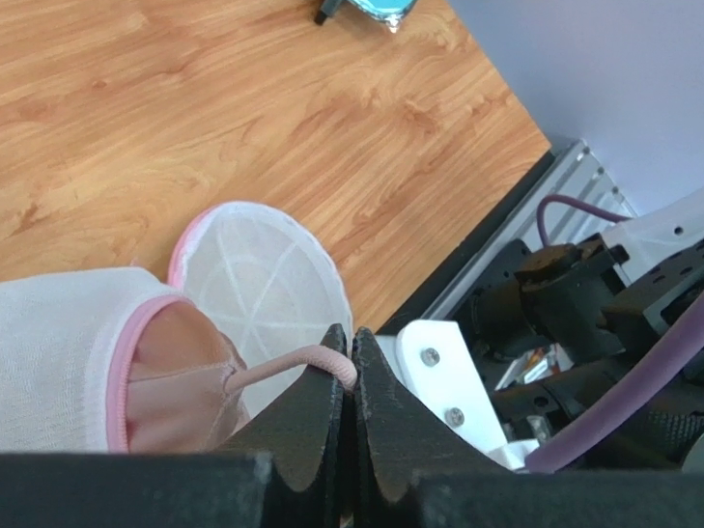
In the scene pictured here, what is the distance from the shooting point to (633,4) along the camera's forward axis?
2.079 ft

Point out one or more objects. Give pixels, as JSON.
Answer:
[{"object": "soft dusty-pink fabric bra", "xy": [179, 377]}]

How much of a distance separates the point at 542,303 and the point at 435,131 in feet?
0.759

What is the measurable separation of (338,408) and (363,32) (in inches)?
21.72

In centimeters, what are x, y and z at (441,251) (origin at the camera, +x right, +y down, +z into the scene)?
(7.9, -1.1, 55.5)

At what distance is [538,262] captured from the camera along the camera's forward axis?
461mm

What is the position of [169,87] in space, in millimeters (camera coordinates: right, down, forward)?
(-133, -129, 456)

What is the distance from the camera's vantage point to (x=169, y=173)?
433mm

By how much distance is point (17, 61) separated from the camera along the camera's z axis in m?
0.400

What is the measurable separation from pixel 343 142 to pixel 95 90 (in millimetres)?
200

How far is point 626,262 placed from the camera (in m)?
0.405

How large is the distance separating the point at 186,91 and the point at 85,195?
4.63 inches

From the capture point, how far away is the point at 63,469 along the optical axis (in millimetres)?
34

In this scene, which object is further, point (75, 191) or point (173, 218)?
point (173, 218)

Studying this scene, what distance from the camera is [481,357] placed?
516mm

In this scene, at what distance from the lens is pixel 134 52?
0.450 metres

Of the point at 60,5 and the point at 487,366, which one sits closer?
the point at 60,5

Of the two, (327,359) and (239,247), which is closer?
(327,359)
